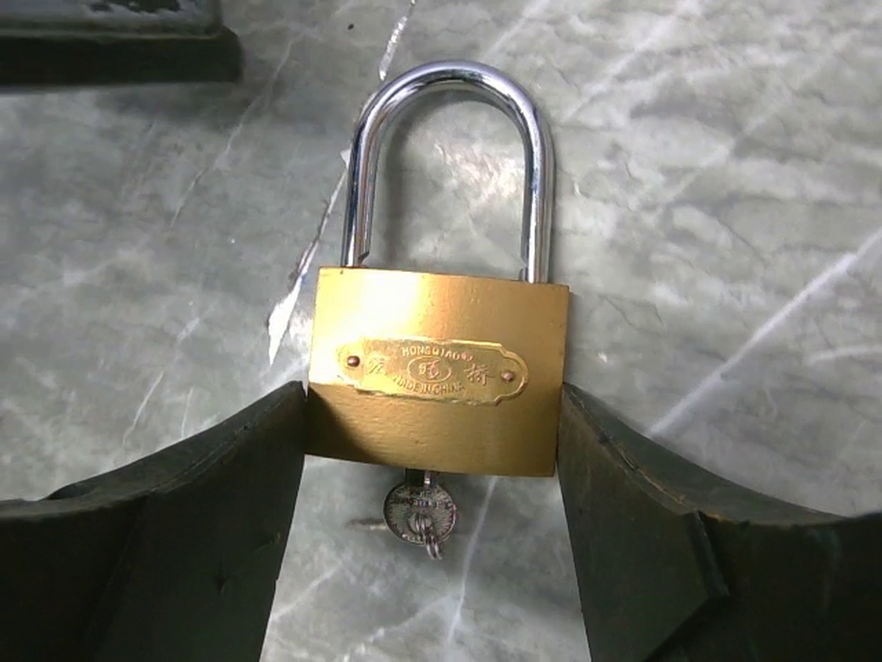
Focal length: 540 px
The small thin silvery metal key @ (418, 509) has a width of 2.0 centimeters.
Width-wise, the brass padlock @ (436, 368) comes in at 5.5 centimeters.
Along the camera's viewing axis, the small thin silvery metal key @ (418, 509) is 15.3 centimeters out.
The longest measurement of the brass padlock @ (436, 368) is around 11.0 centimeters.
